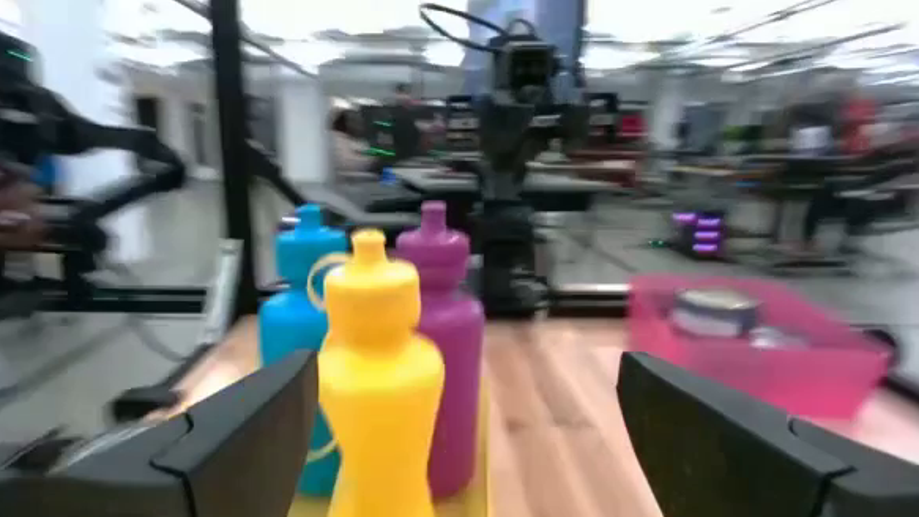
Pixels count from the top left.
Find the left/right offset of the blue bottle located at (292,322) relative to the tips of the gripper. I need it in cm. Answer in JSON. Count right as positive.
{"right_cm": -9.4}
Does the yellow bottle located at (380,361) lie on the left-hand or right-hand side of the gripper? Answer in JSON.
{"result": "left"}
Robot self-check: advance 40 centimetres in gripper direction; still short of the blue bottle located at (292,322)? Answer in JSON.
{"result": false}
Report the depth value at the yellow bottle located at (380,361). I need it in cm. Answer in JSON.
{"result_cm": 24.2}
